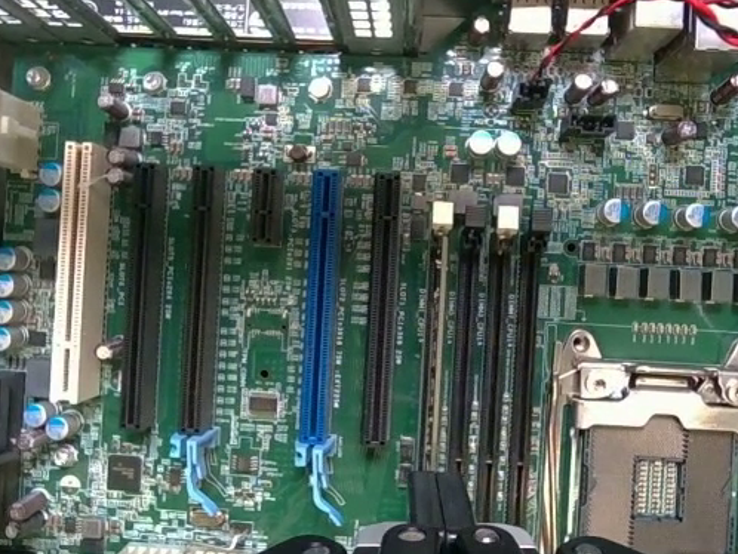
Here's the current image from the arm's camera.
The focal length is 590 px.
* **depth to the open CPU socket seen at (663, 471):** 7.5 inches
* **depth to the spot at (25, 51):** 8.2 inches
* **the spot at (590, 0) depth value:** 7.1 inches
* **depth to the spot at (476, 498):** 7.7 inches
